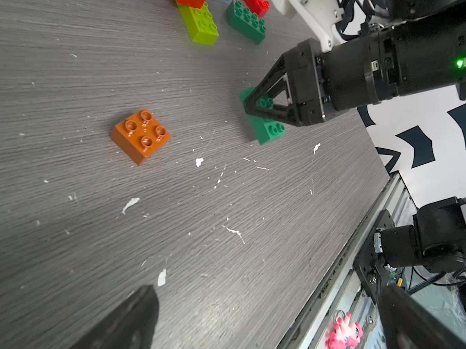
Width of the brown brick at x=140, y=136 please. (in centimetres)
3.6

